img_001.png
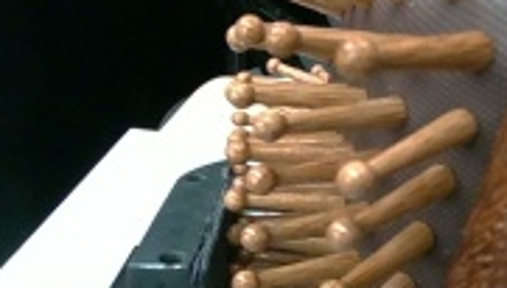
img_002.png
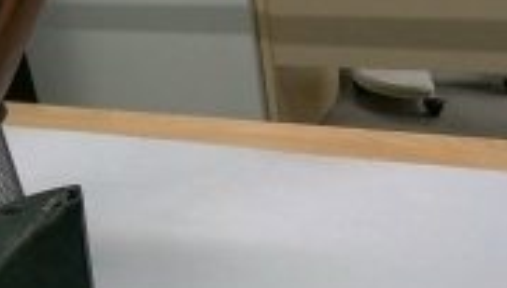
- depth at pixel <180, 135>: 0.591 m
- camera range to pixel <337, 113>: 2.047 m
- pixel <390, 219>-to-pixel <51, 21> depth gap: 1.418 m
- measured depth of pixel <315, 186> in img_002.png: 0.428 m
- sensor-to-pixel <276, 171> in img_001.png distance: 0.084 m
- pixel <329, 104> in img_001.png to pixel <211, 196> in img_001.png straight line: 0.026 m
